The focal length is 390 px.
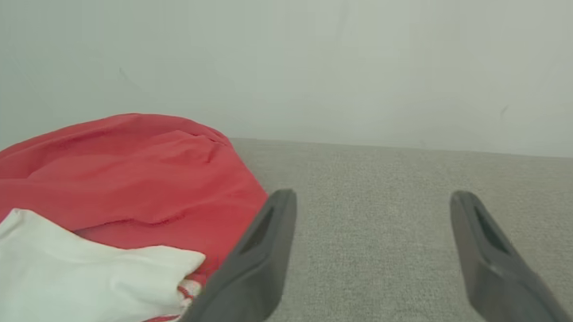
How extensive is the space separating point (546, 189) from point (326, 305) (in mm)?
258

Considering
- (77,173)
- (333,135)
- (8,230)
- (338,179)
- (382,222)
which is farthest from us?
(333,135)

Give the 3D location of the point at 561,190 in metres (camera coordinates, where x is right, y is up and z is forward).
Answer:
(0.265, -0.027, 0.327)

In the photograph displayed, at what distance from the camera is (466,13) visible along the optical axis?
52.2cm

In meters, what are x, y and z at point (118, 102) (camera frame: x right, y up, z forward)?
(-0.253, 0.089, 0.651)

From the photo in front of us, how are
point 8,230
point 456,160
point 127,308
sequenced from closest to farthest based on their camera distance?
point 127,308, point 8,230, point 456,160

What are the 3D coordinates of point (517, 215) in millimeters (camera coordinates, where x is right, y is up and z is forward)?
(193, -45, 291)

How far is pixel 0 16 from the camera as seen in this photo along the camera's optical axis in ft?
2.02

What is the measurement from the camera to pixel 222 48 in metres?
0.59

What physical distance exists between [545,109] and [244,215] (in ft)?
1.78

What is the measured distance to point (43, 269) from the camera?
0.24m

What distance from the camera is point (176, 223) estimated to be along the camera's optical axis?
27.2cm

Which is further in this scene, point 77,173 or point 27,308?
point 77,173

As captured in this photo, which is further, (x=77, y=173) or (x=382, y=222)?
(x=77, y=173)

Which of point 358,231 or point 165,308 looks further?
point 358,231

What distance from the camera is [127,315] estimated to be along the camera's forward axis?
0.21m

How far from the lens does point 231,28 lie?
579mm

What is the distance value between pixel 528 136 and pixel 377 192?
415mm

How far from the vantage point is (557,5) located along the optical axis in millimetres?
499

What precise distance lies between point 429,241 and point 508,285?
21.1 centimetres

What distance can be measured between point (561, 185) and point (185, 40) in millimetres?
524

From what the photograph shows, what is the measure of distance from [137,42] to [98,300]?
473mm

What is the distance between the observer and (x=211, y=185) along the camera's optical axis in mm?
306
